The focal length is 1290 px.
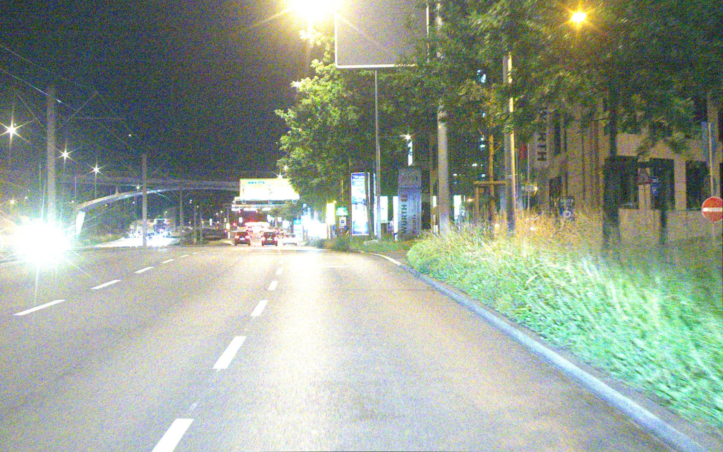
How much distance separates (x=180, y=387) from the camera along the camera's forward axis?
36.1 ft

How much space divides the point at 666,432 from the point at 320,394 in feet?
10.2

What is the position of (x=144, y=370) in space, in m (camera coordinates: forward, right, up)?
(12.12, -2.02, -1.39)

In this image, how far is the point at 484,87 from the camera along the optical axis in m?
25.8

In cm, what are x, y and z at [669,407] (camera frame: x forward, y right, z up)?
(916, 220, -131)

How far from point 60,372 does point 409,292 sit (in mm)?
12590

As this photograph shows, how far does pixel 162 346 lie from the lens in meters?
14.2

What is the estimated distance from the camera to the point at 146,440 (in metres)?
8.44

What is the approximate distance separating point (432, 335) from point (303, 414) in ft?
20.4

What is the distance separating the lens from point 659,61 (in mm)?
15109

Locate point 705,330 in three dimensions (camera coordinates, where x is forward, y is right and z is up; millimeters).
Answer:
(10149, 2725, -855)

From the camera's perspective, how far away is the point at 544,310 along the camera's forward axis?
14581 millimetres

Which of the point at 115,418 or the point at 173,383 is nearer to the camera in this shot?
the point at 115,418

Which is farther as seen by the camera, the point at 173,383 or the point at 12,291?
the point at 12,291

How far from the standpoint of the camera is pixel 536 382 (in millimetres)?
11418

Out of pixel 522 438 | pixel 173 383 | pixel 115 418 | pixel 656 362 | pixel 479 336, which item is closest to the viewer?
pixel 522 438

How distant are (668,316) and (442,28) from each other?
2255cm

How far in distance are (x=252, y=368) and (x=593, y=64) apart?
22.3ft

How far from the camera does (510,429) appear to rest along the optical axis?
9025mm

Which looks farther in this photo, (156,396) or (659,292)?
(659,292)

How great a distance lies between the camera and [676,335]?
33.1 feet

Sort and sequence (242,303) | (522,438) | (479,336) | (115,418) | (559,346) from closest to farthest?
(522,438)
(115,418)
(559,346)
(479,336)
(242,303)

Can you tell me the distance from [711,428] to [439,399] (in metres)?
2.77
